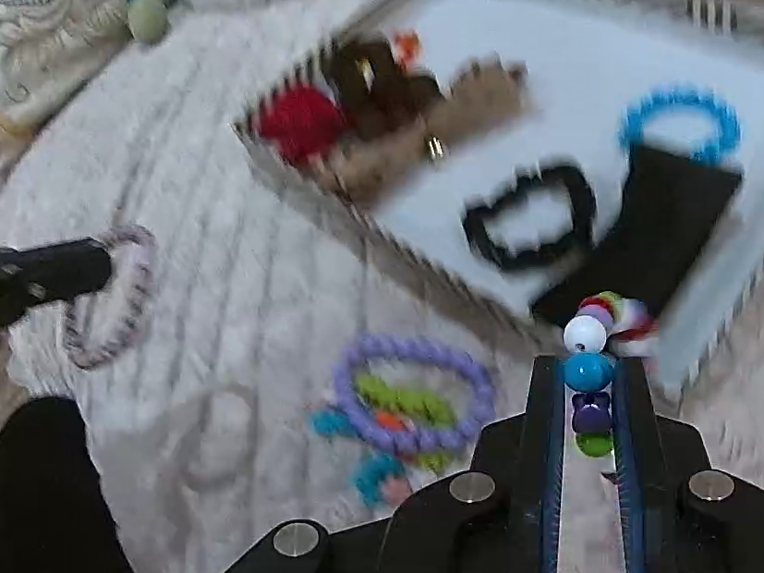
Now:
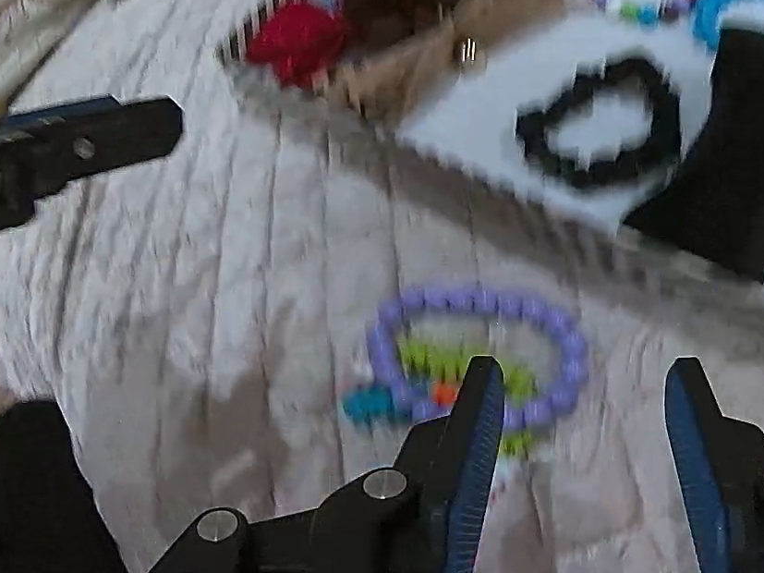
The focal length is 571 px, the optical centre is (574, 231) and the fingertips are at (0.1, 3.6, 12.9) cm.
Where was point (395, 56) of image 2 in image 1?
[376, 149]
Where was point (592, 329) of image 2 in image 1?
[502, 379]
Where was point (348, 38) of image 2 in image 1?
[342, 126]
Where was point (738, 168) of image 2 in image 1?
[618, 263]
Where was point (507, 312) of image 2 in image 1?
[439, 362]
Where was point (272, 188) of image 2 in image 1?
[274, 246]
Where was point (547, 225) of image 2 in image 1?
[472, 300]
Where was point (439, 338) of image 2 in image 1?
[388, 377]
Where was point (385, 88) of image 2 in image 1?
[366, 175]
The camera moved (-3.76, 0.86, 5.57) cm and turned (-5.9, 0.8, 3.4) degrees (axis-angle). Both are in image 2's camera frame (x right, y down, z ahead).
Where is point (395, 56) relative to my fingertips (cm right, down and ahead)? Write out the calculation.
Same point in image 1: (376, 149)
Lens distortion: too large to triangulate
Depth by eye ≈ 24.1 cm
Right of the camera ≈ -8.1 cm
Down from the camera ≈ -7.9 cm
Offset = (right, down, depth) − fingertips = (-8.1, -7.9, 24.1) − (0.1, 3.6, 12.9) = (-8.2, -11.5, 11.2) cm
Between the fingers? no
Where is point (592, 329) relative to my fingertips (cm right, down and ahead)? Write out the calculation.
Same point in image 1: (502, 379)
Lens distortion: small
Corrected for the turn = (502, 379) rotated by (5.9, -0.8, -3.4) degrees = (503, 322)
Parallax in x = 503 − 592 = -89 px
Pixels from centre = 503 − 574 = -71 px
Depth = (focal length × move right − pixels from centre × move ahead) ÷ parallax = (571 × (-3.76) − (-71) × 5.57) ÷ (-89) = (-2146.96 − (-395.47)) ÷ (-89) = -1751.49 ÷ (-89) = 19.7 cm
Right of the camera = (x − centre x) × depth ÷ focal length = (592 − 574) × 19.7 ÷ 571 = 0.6 cm
Down from the camera = (y − centre y) × depth ÷ focal length = (329 − 231) × 19.7 ÷ 571 = 3.4 cm
Offset = (right, down, depth) − fingertips = (0.6, 3.4, 19.7) − (0.1, 3.6, 12.9) = (0.5, -0.2, 6.8) cm
Between the fingers? no
